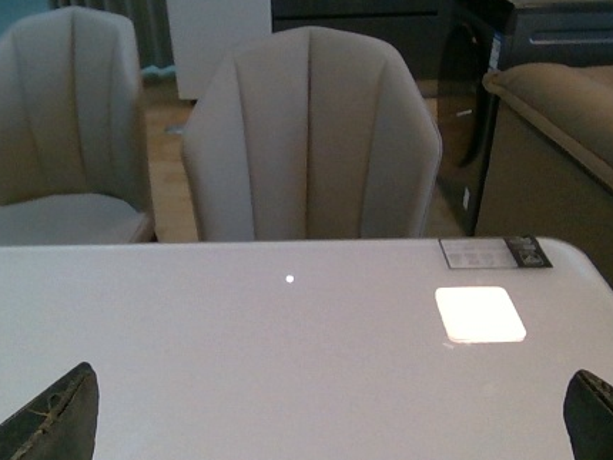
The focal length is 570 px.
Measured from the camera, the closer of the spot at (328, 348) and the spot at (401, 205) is the spot at (328, 348).
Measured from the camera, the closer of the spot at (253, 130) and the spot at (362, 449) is the spot at (362, 449).
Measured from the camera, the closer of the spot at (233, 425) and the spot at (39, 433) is the spot at (39, 433).
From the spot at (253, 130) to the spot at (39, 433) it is 0.969 m.
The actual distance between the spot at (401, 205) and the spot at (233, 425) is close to 0.549 m.
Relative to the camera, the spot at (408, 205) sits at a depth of 0.975 m.
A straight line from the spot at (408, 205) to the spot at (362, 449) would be 0.525 m long.
